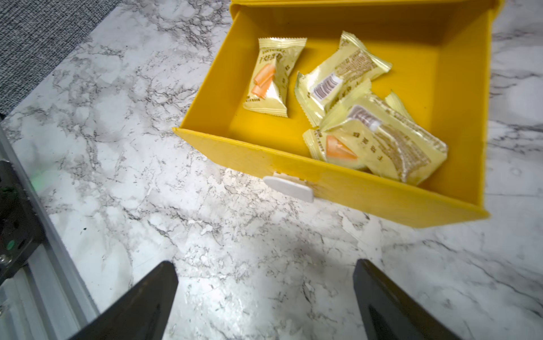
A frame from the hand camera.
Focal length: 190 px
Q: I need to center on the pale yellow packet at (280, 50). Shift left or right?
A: Right.
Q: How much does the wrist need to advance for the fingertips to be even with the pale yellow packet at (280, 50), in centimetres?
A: Roughly 16 centimetres.
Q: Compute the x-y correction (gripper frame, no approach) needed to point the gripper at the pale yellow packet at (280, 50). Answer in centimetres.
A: Right 1 centimetre, up 10 centimetres.
